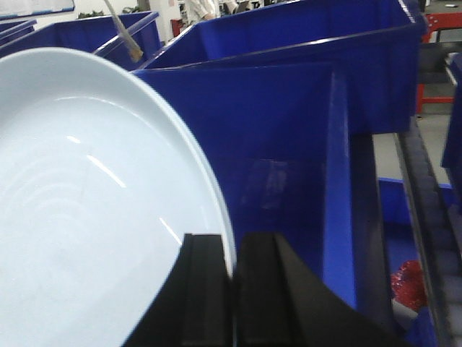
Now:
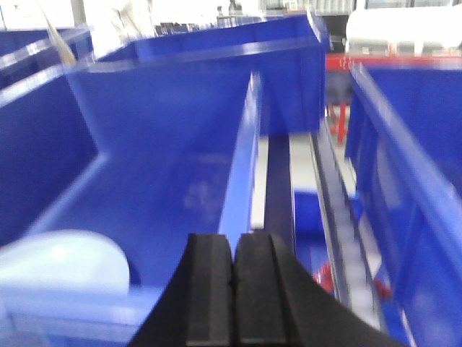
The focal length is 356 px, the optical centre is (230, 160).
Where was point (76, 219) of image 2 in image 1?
hidden
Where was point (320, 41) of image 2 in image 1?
[415, 28]
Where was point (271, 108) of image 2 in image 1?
[351, 104]
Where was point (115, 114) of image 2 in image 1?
[184, 113]
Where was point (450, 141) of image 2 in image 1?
out of view
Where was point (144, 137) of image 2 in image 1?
[212, 136]
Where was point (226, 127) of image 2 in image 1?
[299, 127]
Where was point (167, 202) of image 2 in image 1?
[238, 210]
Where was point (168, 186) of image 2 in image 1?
[238, 190]
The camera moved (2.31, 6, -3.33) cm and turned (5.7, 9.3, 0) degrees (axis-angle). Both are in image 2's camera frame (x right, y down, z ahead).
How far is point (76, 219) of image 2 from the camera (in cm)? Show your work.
In image 1: hidden, so can't triangulate
Estimated depth ≈ 51.2 cm
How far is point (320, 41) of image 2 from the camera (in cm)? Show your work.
In image 1: (415, 28)
Lens distortion: small
Without the rotation = (415, 28) rotated by (-5.7, -9.3, 0) degrees = (343, 74)
Disparity in y = 74 − 41 = 33 px
Pixels from centre = 74 − 160 = -86 px
Depth = (focal length × move down − pixels from centre × move ahead) / disparity = (356 × 6 − (-86) × (-3.33)) / 33 = (2136 − 286.38) / 33 = 1849.62 / 33 = 56.0 cm
